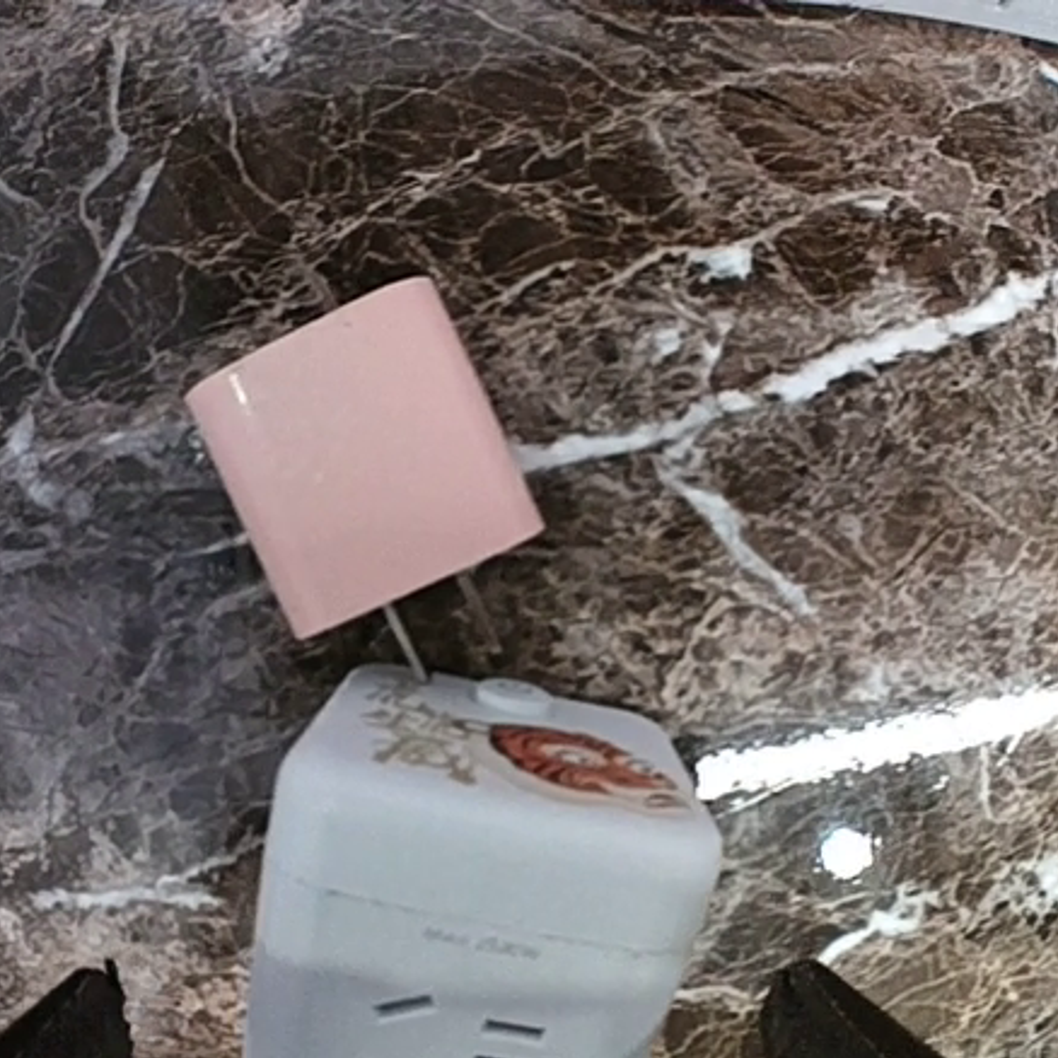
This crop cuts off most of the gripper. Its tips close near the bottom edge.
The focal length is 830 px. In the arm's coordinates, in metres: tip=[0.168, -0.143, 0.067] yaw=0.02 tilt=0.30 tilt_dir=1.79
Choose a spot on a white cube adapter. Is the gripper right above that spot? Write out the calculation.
White cube adapter: pixel (493, 851)
Spot straight below the gripper: (459, 1014)
Offset right in the picture: about 0.004 m
Offset up in the picture: about 0.023 m
Picture right, in the arm's axes = (cos(yaw), sin(yaw)) = (cos(0.02), sin(0.02)) = (1.000, 0.020)
Picture up, in the arm's axes = (-sin(yaw), cos(yaw)) = (-0.020, 1.000)
Move = offset right * picture right + offset up * picture up = 0.004 * (1.000, 0.020) + 0.023 * (-0.020, 1.000) = (0.004, 0.023) m
Goal = tip + move = (0.168, -0.143) + (0.004, 0.023) = (0.172, -0.120) m
Distance to move = sqrt(0.004^2 + 0.023^2) = 0.023 m
Lined up (within 0.02 m)? 0.023 >= 0.02, so no
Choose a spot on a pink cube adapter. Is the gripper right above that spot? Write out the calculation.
Pink cube adapter: pixel (353, 436)
Spot straight below the gripper: (459, 1014)
Offset right in the picture: about -0.016 m
Offset up in the picture: about 0.072 m
Picture right, in the arm's axes = (cos(yaw), sin(yaw)) = (cos(0.02), sin(0.02)) = (1.000, 0.020)
Picture up, in the arm's axes = (-sin(yaw), cos(yaw)) = (-0.020, 1.000)
Move = offset right * picture right + offset up * picture up = -0.016 * (1.000, 0.020) + 0.072 * (-0.020, 1.000) = (-0.017, 0.072) m
Goal = tip + move = (0.168, -0.143) + (-0.017, 0.072) = (0.151, -0.071) m
Distance to move = sqrt((-0.017)^2 + 0.072^2) = 0.074 m
Lined up (within 0.02 m)? 0.074 >= 0.02, so no
